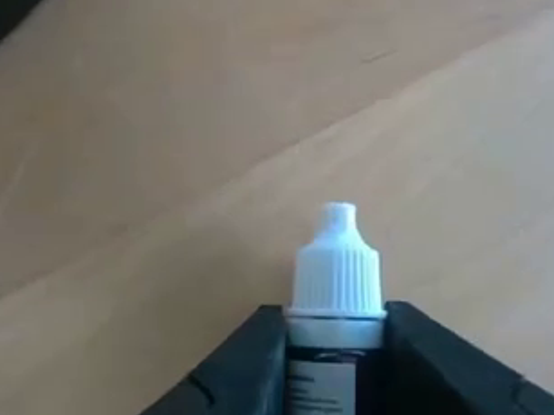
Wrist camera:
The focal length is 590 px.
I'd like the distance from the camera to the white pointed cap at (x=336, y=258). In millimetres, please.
98
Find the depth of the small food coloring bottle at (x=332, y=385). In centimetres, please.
9.0
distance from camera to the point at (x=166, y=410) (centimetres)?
6.4
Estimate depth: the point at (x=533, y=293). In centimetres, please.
12.0
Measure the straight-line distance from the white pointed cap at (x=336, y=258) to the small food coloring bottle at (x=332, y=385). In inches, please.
0.8
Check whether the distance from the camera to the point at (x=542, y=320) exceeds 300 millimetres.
No.
